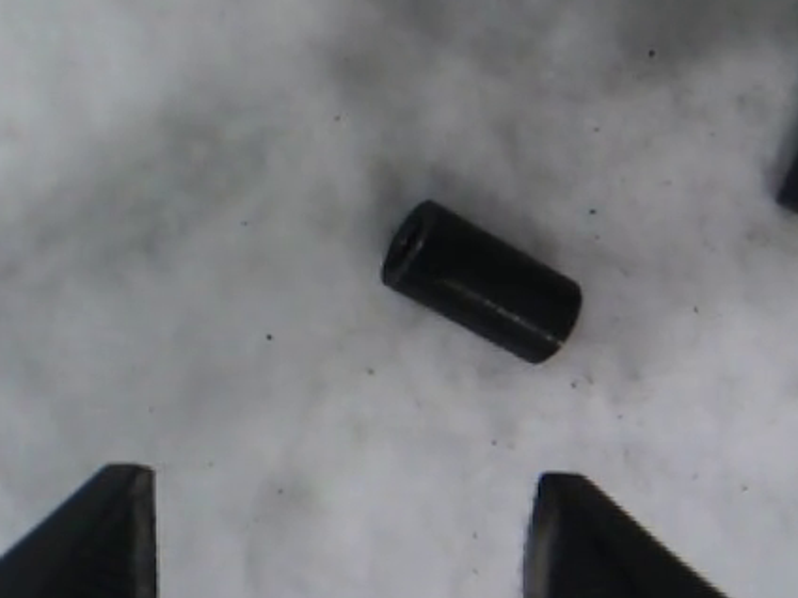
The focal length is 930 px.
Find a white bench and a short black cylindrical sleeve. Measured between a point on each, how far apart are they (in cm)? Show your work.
White bench: pixel (15, 215), depth ≈ 16.3 cm
Short black cylindrical sleeve: pixel (480, 281), depth ≈ 16.1 cm
Gap in the image plane ≈ 8.2 cm
Depth gap = 16.3 - 16.1 = 0.2 cm
Distance = √(gap in the image plane² + depth gap²) = √(8.2² + 0.2²) = 8.2 cm
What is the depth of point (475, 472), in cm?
18.7
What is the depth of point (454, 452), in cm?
18.5
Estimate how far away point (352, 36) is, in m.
0.163
